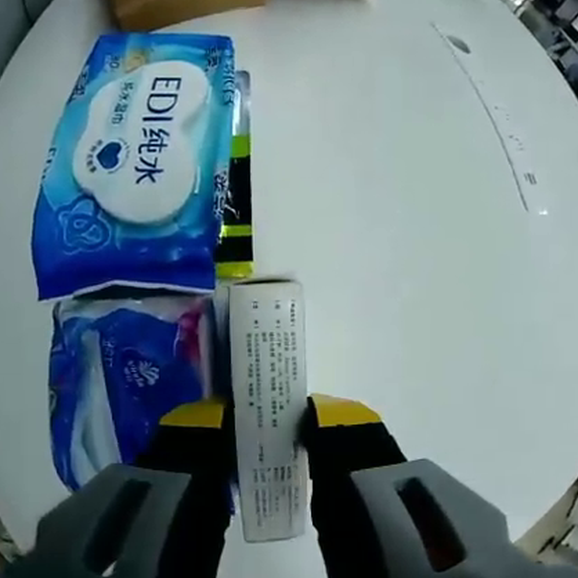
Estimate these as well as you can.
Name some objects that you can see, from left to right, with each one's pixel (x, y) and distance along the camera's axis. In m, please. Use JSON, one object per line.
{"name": "blue wet wipes pack", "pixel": [116, 368], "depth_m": 0.096}
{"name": "blue wet wipes pack", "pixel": [133, 184], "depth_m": 0.132}
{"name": "black yellow package", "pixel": [234, 255], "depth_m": 0.168}

